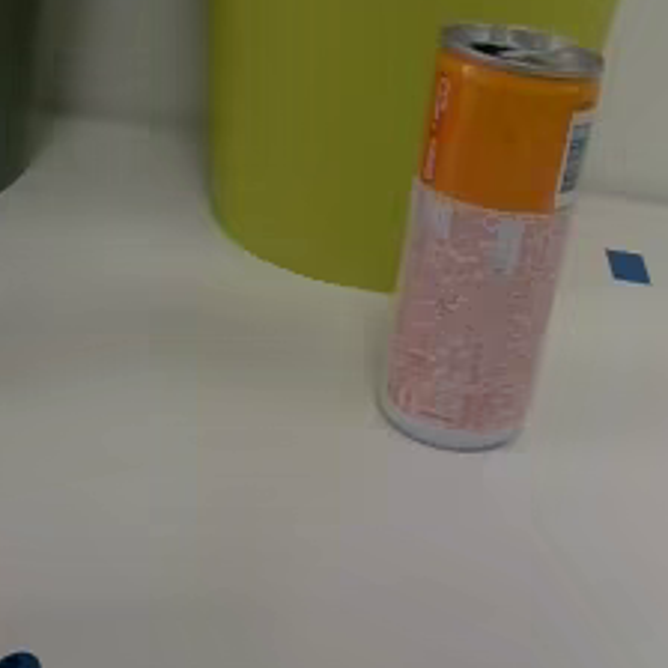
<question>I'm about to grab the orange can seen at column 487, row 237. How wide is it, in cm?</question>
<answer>5.1</answer>
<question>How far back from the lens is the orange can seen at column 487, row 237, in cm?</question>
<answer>35.8</answer>
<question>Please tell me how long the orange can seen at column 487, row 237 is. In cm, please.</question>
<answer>14.0</answer>
